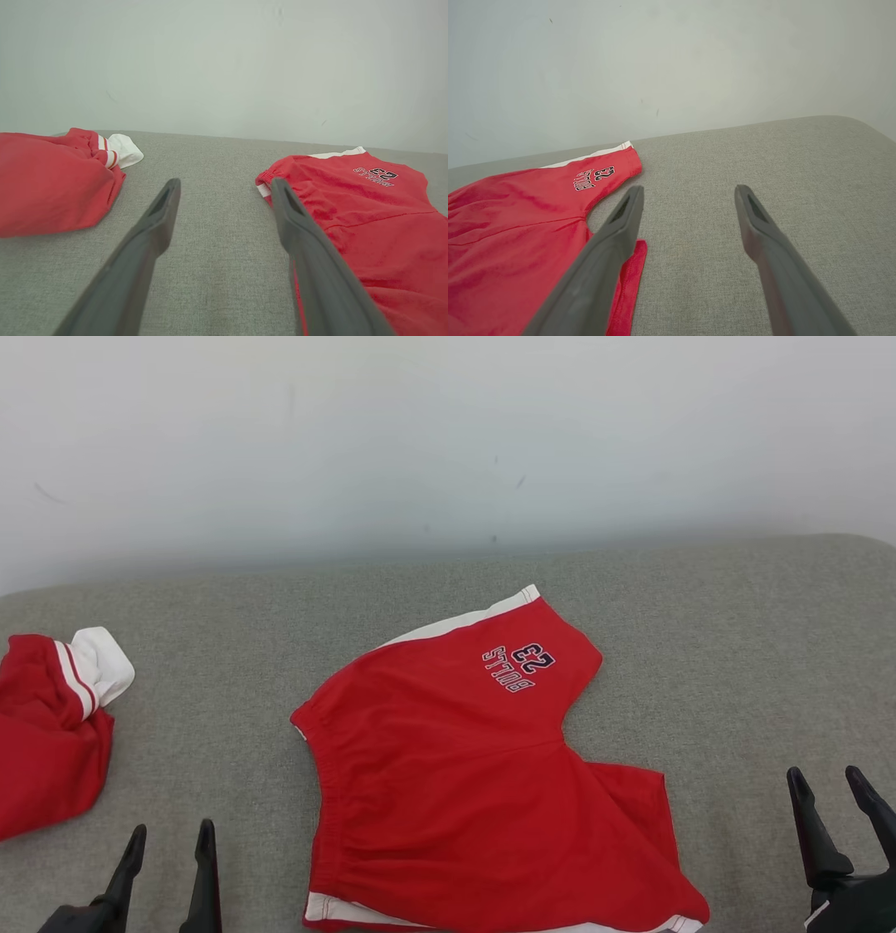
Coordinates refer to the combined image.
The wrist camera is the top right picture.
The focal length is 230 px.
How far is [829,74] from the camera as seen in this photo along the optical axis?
502mm

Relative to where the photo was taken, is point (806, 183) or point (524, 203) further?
point (524, 203)

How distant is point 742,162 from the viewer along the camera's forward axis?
0.326 m

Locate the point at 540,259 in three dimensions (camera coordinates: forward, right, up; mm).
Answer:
(249, -136, -95)

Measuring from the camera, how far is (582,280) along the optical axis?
6.6 centimetres

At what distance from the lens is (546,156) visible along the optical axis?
49.0 centimetres

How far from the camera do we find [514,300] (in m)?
0.223

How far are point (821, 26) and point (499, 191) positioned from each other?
67.4cm

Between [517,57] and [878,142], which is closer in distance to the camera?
[878,142]

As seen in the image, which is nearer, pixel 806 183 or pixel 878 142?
pixel 806 183

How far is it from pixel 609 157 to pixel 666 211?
181 millimetres

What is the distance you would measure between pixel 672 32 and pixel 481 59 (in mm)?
471

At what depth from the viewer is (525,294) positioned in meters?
0.226

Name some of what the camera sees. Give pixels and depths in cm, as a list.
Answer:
- garment [505,233]: 27.0 cm

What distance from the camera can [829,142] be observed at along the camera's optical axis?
1.101 feet

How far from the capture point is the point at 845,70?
0.492m

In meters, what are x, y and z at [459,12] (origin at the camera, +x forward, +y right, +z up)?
(0.527, -0.480, 0.350)

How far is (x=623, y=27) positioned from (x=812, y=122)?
0.442m
